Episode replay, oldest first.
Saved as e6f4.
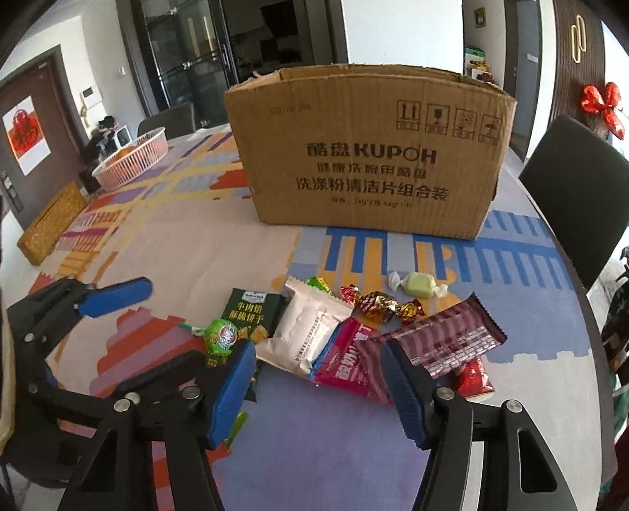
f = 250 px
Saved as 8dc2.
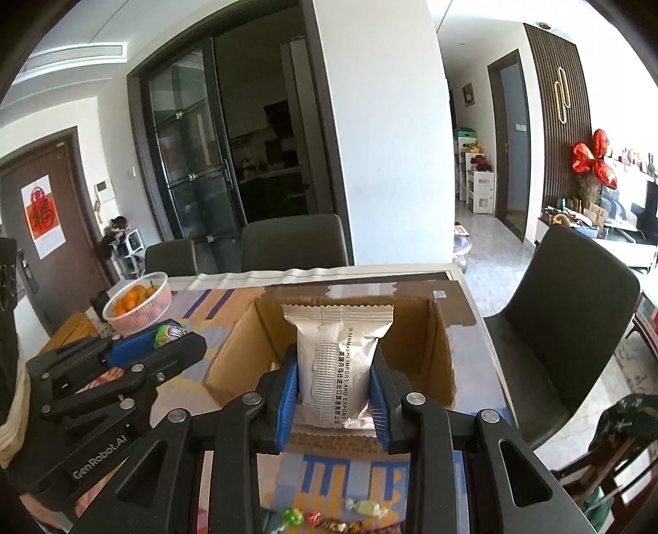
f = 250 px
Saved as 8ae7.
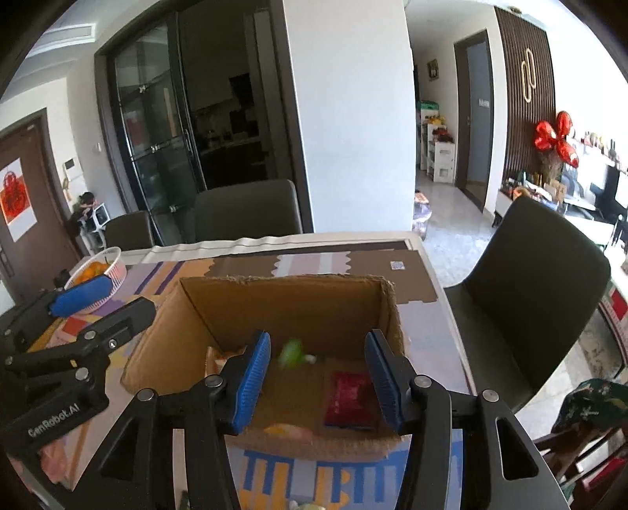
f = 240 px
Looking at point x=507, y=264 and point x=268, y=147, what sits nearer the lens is point x=507, y=264.
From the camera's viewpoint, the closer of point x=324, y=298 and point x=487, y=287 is point x=324, y=298.
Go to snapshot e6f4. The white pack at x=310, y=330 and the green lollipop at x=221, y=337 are 6.1cm apart.
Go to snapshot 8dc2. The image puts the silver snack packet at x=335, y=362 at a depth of 9.5cm.
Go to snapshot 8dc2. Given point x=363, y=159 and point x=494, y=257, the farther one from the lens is point x=494, y=257.
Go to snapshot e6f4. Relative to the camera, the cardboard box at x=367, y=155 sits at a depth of 18.9cm.
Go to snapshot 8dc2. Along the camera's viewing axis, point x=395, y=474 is 23.4cm out.
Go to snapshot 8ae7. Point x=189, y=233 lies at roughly 179.0cm from the camera.
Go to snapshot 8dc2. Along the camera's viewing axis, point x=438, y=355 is 24.7cm out.
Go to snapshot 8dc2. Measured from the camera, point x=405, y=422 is 6.7cm away.
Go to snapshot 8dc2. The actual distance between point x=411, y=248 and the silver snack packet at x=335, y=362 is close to 142.9cm.
